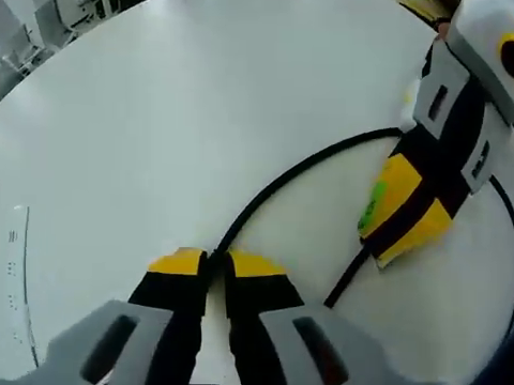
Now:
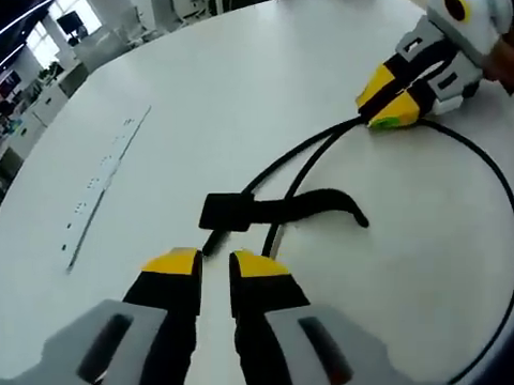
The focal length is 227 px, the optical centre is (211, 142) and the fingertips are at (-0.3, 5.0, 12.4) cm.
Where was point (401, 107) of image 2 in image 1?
[427, 225]
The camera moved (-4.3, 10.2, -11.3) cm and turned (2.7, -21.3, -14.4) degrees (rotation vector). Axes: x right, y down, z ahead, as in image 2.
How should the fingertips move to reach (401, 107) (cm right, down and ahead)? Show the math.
Match in image 1: (427, 225)
Lens distortion: too large to triangulate
Depth ≈ 13.6 cm
Right of the camera ≈ 15.6 cm
Down from the camera ≈ -2.9 cm
From the fingertips = (right, down, depth) − fingertips = (15.6, -2.9, 13.6) − (-0.3, 5.0, 12.4) = (15.9, -7.9, 1.2) cm
Is that point where the fingertips would close? no
